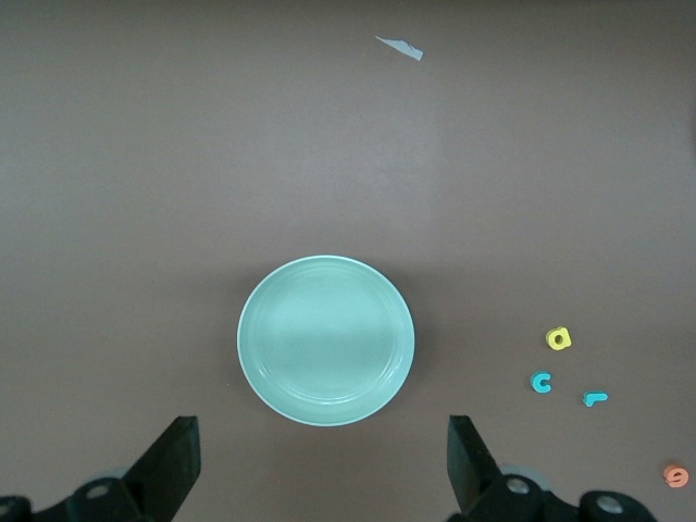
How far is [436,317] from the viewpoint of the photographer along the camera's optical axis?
49.3cm

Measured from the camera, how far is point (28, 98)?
45.8 cm

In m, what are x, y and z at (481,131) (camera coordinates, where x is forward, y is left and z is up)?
(0.465, -0.144, 0.149)

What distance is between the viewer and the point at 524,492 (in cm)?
10.1

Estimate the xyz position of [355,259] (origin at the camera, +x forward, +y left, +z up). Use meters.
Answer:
(0.484, -0.004, 0.007)

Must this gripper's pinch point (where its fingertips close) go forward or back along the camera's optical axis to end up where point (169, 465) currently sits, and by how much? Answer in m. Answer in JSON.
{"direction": "back", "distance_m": 0.039}

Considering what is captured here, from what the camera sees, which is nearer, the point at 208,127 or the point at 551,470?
the point at 208,127

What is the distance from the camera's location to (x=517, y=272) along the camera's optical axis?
48.6 centimetres

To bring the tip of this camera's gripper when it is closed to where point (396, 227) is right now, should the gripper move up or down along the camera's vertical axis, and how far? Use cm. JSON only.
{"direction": "up", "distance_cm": 10.5}

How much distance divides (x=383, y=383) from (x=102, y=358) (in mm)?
333

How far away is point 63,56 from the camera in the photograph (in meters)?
0.452

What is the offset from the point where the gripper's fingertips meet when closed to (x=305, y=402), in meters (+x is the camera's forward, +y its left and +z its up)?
(0.331, 0.044, -0.099)

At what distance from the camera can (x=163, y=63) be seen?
454 mm

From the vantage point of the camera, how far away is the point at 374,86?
45.9 centimetres

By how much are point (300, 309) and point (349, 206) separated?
131 mm

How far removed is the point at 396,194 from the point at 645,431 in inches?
16.60

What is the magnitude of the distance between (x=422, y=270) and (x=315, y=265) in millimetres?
122

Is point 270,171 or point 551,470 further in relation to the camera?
point 551,470

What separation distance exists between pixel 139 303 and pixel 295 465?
0.270 metres

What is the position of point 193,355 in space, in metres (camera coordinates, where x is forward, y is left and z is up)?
(0.497, 0.187, -0.106)

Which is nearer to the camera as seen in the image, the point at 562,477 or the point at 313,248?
the point at 313,248

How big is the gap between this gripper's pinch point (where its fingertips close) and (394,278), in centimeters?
33.1

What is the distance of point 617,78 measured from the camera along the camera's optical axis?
45.9 centimetres

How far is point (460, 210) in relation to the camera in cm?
47.7

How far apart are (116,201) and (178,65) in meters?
0.165
